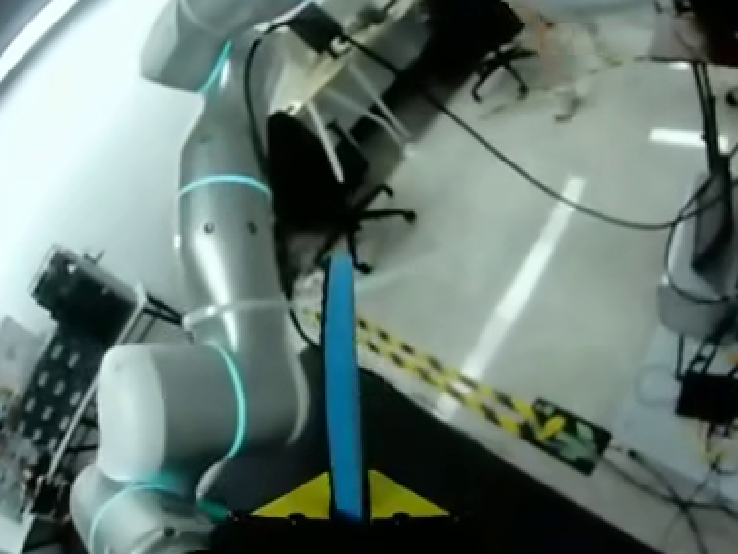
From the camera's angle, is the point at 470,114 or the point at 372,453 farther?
the point at 470,114

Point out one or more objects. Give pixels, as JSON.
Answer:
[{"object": "thin blue insole", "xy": [343, 365]}]

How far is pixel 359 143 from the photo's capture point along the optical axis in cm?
335.0

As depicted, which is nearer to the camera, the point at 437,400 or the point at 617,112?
the point at 437,400

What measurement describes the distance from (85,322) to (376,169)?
2.20 meters

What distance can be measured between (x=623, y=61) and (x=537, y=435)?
2.23 meters

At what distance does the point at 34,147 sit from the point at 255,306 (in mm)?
2866

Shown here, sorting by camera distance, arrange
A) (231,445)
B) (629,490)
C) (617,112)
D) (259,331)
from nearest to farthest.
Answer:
(231,445) < (259,331) < (629,490) < (617,112)

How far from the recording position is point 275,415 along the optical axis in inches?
12.52

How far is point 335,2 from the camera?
2.96 meters

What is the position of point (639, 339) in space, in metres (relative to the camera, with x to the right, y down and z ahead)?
(0.857, 0.176, 1.098)

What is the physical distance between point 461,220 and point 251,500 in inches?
64.76

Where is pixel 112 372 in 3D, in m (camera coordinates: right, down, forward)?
(-0.176, 0.063, 0.240)

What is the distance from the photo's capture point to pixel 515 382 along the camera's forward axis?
1310 mm

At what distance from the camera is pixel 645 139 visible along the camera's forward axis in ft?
4.98

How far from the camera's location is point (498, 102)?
8.033 feet

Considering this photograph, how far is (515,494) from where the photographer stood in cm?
41.1

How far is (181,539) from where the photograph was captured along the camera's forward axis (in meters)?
0.19
